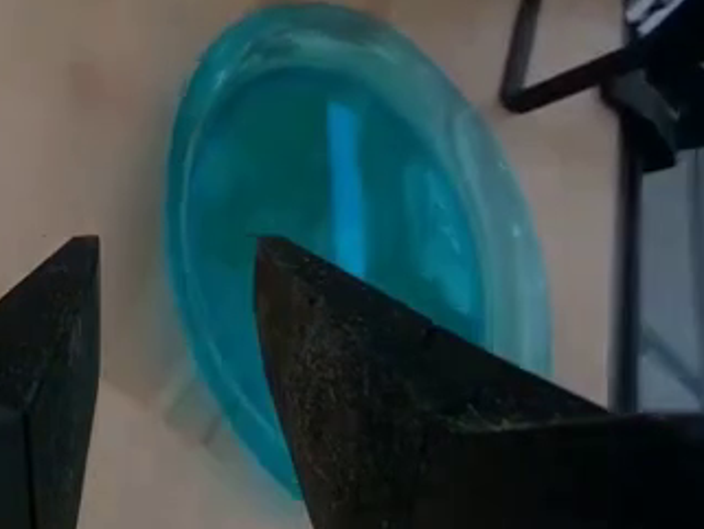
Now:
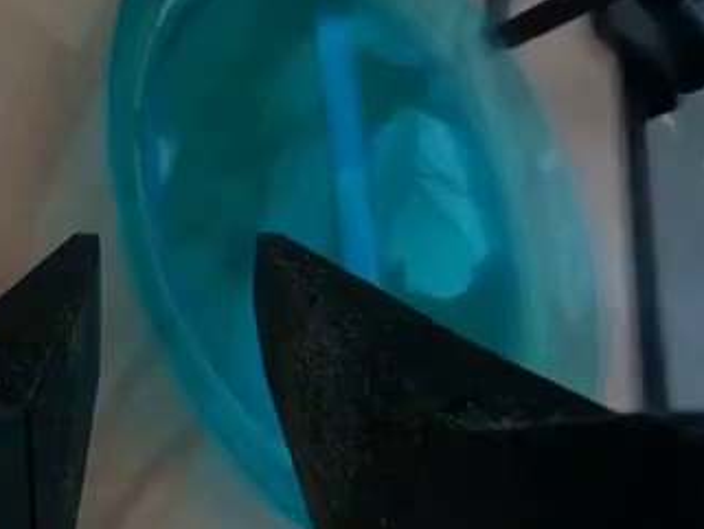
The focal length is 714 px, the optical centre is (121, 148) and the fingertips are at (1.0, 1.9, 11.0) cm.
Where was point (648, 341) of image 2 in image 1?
[626, 353]
